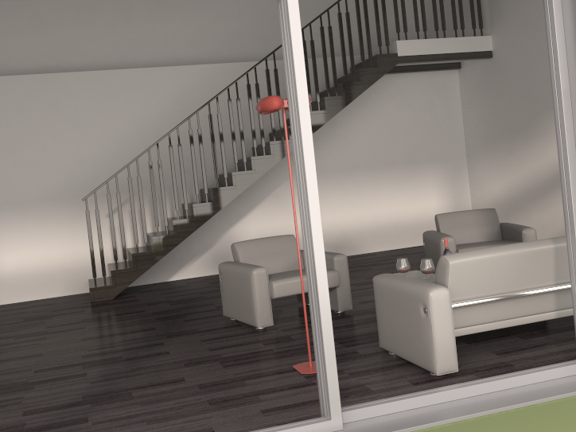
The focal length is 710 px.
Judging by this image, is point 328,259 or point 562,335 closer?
point 562,335

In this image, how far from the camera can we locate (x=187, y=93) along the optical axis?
9921 millimetres

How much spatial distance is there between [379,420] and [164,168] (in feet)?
22.6

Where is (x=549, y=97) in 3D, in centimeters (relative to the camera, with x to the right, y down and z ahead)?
(337, -153, 909)

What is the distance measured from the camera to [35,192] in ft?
30.8

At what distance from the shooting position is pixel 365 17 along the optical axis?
31.5 feet

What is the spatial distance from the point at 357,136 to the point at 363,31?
2177mm

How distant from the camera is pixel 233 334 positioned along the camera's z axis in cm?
597

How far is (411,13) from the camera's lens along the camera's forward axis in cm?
1197

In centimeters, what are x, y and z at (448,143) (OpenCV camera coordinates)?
(252, -114, 1110)

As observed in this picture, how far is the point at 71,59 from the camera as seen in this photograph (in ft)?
34.2

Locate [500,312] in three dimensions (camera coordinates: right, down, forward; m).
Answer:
(1.31, 0.59, 4.37)

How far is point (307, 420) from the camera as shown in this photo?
137 inches

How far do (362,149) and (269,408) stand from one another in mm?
7155

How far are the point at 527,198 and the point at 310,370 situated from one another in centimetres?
623

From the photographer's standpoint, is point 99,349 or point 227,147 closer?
point 99,349

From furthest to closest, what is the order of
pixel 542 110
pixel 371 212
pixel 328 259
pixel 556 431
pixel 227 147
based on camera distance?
pixel 371 212 → pixel 227 147 → pixel 542 110 → pixel 328 259 → pixel 556 431

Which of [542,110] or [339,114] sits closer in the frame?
[542,110]

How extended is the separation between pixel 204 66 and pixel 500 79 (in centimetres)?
423

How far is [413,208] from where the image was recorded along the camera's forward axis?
10945 millimetres

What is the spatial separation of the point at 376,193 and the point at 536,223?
7.74ft

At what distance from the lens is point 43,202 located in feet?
30.9

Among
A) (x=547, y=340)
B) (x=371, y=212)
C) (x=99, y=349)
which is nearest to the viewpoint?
(x=547, y=340)
